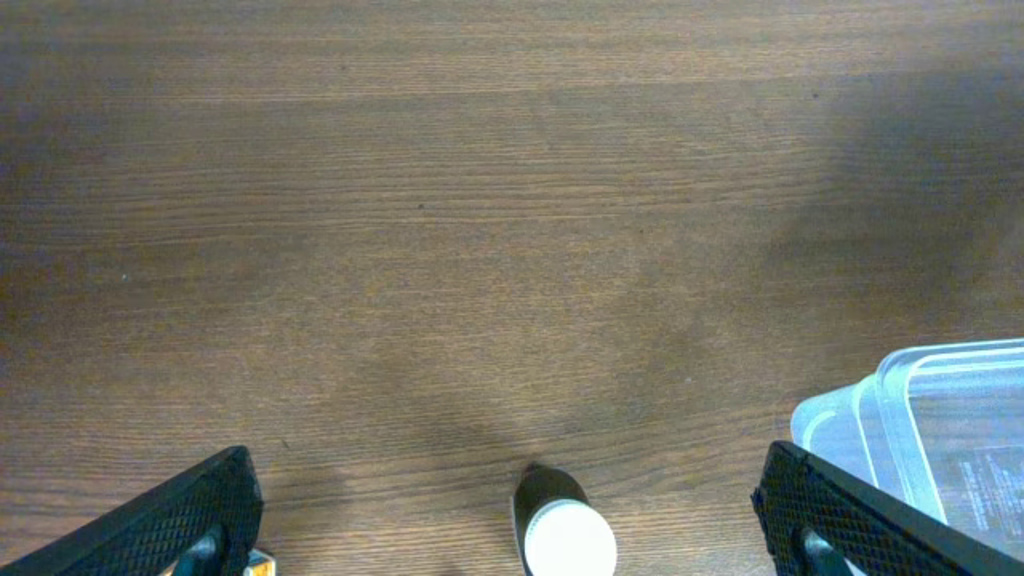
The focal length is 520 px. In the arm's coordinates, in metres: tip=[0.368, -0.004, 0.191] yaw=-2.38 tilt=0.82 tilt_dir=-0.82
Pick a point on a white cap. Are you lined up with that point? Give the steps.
White cap: at (570, 538)
Where the gripper would land if it went straight down: (506, 484)
Gap right in the image ≈ 0.022 m
Gap up in the image ≈ -0.018 m
Image right, in the arm's axes = (cos(yaw), sin(yaw)) = (cos(-2.38), sin(-2.38)) = (-0.724, -0.690)
Image up, in the arm's axes = (-sin(yaw), cos(yaw)) = (0.690, -0.724)
Move = gap right · image right + gap up · image up = 0.022 · (-0.724, -0.690) + (-0.018) · (0.690, -0.724) = (-0.028, -0.002) m
New position = tip + move = (0.368, -0.004) + (-0.028, -0.002) = (0.340, -0.006) m
Distance to move = √((-0.028)² + (-0.002)²) = 0.028 m
Lined up (within 0.02 m)? 0.028 ≥ 0.02, so no
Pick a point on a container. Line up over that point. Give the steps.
Container: at (916, 458)
Where the gripper would land if it went straight down: (506, 484)
Gap right in the image ≈ 0.162 m
Gap up in the image ≈ 0.010 m
Image right, in the arm's axes = (cos(yaw), sin(yaw)) = (cos(-2.38), sin(-2.38)) = (-0.724, -0.690)
Image up, in the arm's axes = (-sin(yaw), cos(yaw)) = (0.690, -0.724)
Move = gap right · image right + gap up · image up = 0.162 · (-0.724, -0.690) + 0.010 · (0.690, -0.724) = (-0.110, -0.119) m
New position = tip + move = (0.368, -0.004) + (-0.110, -0.119) = (0.258, -0.123) m
Distance to move = √((-0.110)² + (-0.119)²) = 0.162 m
Already lined up (within 0.02 m)? 0.162 ≥ 0.02, so no
